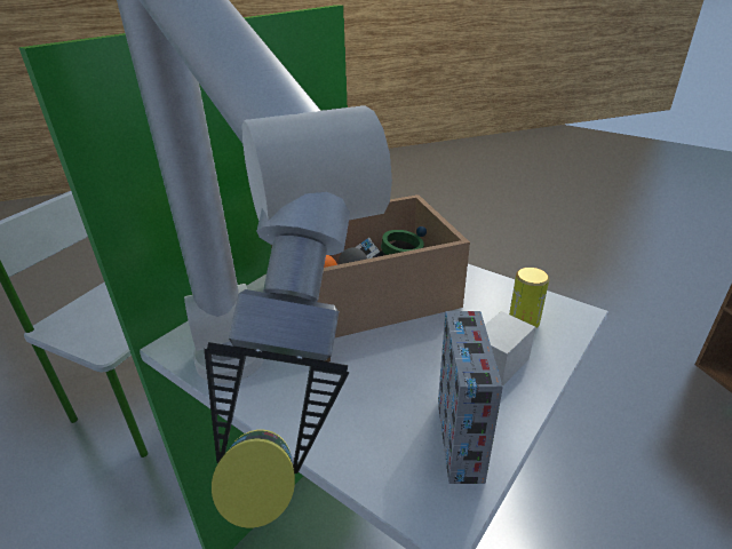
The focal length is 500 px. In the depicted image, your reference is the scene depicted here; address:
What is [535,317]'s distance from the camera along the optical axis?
1.040 metres

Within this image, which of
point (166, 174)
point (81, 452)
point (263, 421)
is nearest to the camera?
point (166, 174)

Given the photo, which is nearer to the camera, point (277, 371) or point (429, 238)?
point (277, 371)

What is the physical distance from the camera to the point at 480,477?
29.57 inches

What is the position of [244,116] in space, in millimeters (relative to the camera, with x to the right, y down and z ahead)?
(-112, -146, 459)

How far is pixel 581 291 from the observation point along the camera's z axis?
2.665 m

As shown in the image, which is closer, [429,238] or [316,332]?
[316,332]

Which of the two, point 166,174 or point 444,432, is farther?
point 444,432

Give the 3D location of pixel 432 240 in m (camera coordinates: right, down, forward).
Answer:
(0.159, -0.080, 1.189)

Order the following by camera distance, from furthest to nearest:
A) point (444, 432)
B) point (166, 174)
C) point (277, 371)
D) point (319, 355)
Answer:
point (277, 371) → point (444, 432) → point (166, 174) → point (319, 355)

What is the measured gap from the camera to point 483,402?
0.663 m

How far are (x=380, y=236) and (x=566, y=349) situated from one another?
51.0cm

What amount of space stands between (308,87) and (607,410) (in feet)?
5.485

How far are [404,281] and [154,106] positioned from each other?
567 millimetres

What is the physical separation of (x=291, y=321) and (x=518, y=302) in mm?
722

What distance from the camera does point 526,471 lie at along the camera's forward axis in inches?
69.03

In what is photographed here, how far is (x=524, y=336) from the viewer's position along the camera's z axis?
36.17 inches

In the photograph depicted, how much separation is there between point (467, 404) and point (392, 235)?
0.574 meters

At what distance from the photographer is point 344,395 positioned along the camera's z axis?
91.8 cm

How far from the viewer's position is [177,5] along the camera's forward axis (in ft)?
1.667

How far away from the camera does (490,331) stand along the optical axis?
0.934m

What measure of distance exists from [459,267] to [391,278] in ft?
0.509

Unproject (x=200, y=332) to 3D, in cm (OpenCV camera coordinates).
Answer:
(-29.3, 10.2, 88.5)
